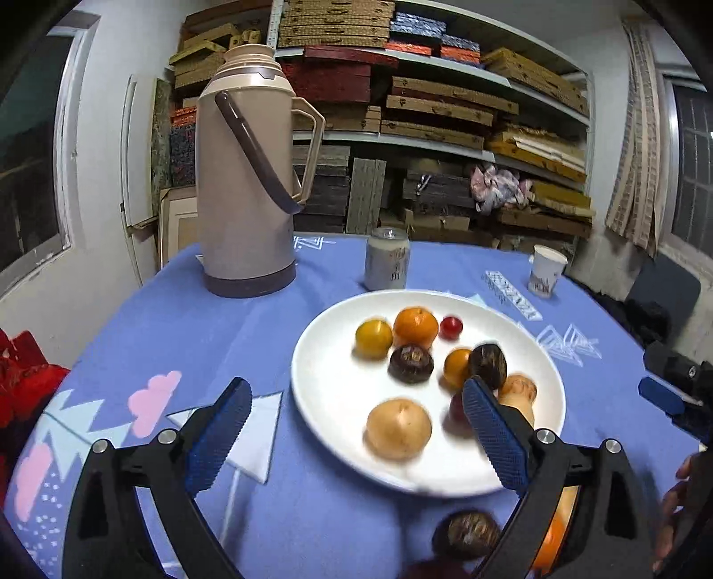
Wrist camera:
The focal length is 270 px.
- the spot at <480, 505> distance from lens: 14cm
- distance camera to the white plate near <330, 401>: 22cm
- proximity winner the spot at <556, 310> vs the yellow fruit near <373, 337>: The yellow fruit near <373, 337>
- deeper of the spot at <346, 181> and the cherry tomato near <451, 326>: The spot at <346, 181>
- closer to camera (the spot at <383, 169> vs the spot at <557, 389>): The spot at <557, 389>
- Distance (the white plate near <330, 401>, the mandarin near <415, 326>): 11cm
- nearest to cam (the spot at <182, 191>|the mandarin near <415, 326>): The mandarin near <415, 326>
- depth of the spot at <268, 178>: 30cm
